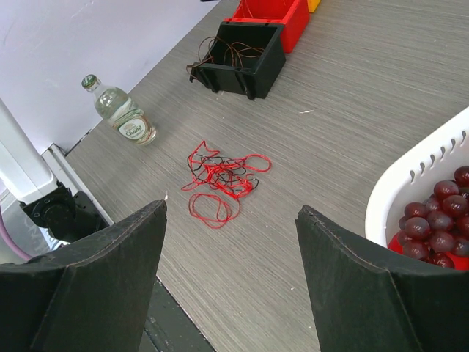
Q: Where is the small bottle relative to the white basket at x=430, y=163 in the image, left or right?
A. left
B. right
A: A.
Q: To get the white basket at x=430, y=163 over to the small bottle, would it have to move closer to the camera or farther from the camera?
A. farther
B. closer
A: A.
Q: If someone slid the small bottle over to the white basket at x=430, y=163, would it travel up or down in the frame?
A. up
B. down
A: B.
